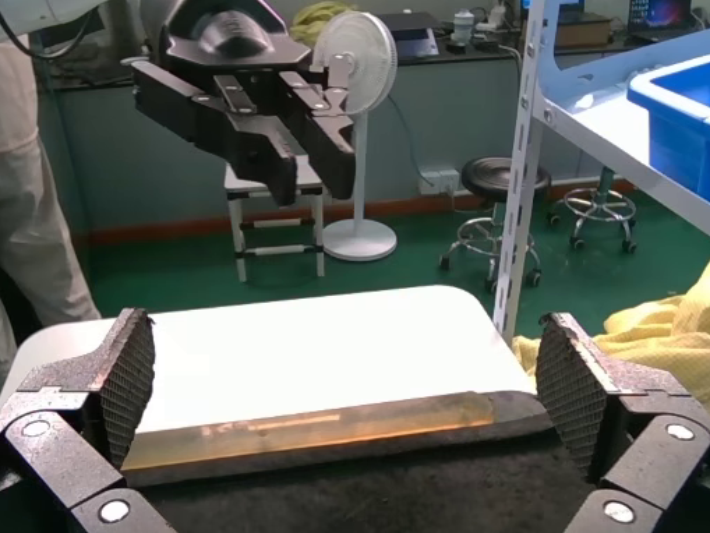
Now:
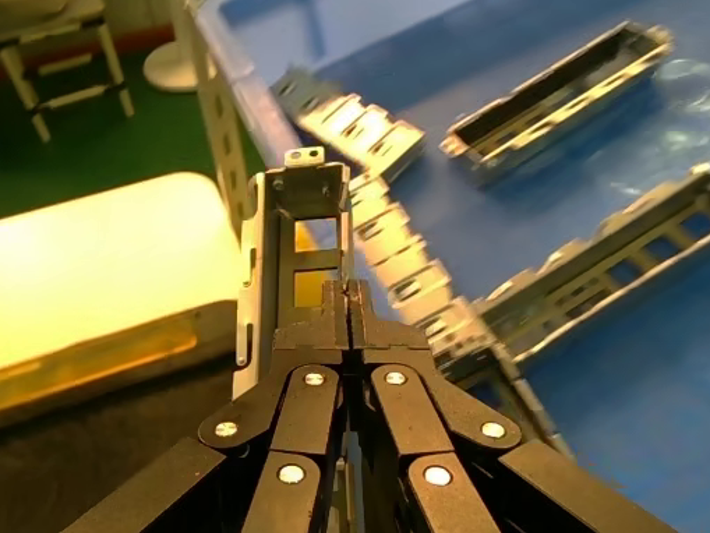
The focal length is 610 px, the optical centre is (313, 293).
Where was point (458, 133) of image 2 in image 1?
out of view
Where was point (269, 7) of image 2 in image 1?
[697, 84]
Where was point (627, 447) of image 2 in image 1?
out of view
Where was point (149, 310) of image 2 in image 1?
[436, 390]
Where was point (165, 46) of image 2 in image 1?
[347, 221]
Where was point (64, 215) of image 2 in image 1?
[343, 303]
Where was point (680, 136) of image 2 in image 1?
out of view
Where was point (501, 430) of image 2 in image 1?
on the gripper
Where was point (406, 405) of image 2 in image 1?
on the gripper
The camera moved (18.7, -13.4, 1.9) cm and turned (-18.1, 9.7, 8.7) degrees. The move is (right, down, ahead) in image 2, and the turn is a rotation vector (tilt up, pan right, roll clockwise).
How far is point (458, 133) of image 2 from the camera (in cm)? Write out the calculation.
Same point in image 1: out of view, so can't triangulate
Estimated depth ~ 31.4 cm
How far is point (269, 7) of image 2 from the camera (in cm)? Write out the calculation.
Same point in image 1: (697, 84)
Lens distortion: small
With the camera's turn undone = (697, 84) rotated by (18.1, -9.7, -8.7) degrees = (568, -191)
Shift in x = 568 - 269 = 299 px
Pixels from centre = 568 - 313 = 255 px
Depth = (focal length * move right - pixels from centre * move ahead) / shift = (610 * 18.7 - 255 * 1.9) / 299 = (11407 - 484.5) / 299 = 10922.5 / 299 = 36.5 cm
